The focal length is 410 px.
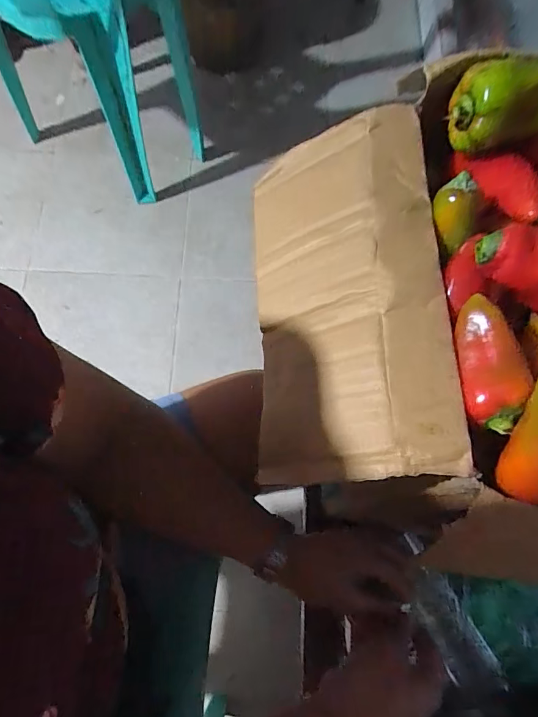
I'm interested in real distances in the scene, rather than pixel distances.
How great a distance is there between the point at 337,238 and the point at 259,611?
0.818 metres

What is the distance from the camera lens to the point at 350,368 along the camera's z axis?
24.7cm

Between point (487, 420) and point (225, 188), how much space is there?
110.5cm

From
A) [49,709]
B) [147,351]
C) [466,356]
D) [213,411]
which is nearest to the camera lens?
[49,709]

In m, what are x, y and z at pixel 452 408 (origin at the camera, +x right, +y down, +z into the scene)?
(0.097, 0.029, 0.223)

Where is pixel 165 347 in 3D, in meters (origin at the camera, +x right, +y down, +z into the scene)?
(-0.265, -0.019, 1.033)

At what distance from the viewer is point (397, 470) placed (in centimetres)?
21.2

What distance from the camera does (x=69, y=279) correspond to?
41.74 inches

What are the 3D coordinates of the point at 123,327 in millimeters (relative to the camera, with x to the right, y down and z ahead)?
(-373, -71, 1038)

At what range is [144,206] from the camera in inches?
48.70

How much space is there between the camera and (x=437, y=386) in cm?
22.9

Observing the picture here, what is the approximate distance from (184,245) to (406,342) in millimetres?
989

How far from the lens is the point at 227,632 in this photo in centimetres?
77.9

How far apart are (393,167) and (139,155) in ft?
3.569

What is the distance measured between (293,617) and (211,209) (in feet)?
3.406

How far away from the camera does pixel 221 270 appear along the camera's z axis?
1107mm

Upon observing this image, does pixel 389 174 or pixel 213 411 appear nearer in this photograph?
pixel 389 174

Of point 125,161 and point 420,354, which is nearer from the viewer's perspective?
point 420,354

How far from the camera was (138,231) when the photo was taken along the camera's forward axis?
1182 mm

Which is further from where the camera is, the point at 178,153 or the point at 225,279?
the point at 178,153

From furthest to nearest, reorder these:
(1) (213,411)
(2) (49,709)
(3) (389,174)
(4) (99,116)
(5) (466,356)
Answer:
1. (4) (99,116)
2. (1) (213,411)
3. (3) (389,174)
4. (5) (466,356)
5. (2) (49,709)

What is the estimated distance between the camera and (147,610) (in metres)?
0.371

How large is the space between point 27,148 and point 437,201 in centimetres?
141.2
